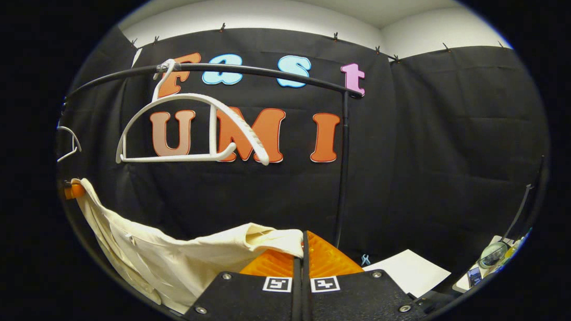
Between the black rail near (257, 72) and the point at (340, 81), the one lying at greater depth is the point at (340, 81).
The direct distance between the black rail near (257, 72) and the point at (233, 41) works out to eighty-seven centimetres.
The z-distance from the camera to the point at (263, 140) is ninety centimetres.
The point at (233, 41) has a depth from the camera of seventy-seven centimetres.
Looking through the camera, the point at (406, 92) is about ninety centimetres away.
